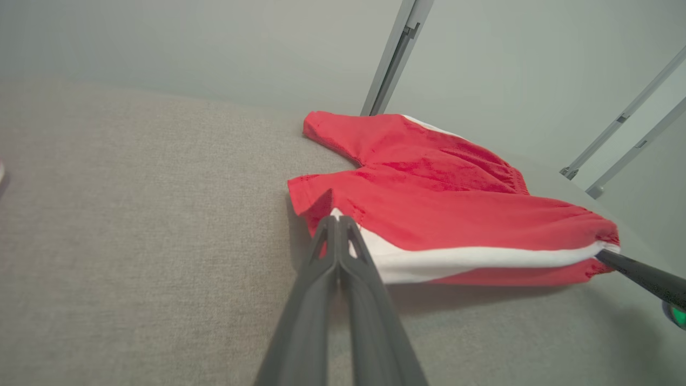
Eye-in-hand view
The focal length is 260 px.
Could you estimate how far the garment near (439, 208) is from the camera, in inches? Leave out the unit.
9.7
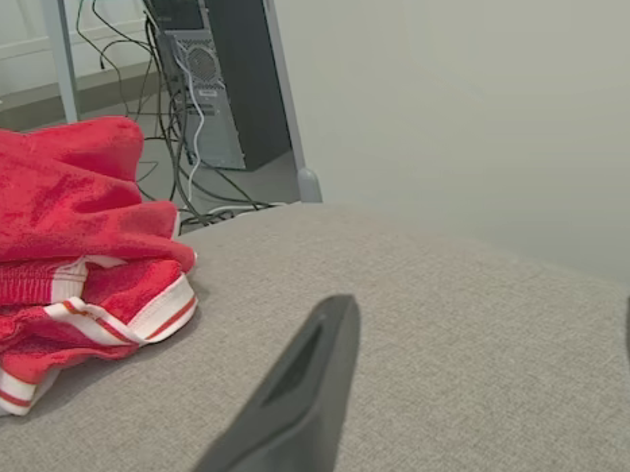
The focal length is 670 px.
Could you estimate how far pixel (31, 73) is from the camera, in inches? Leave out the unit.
107.7
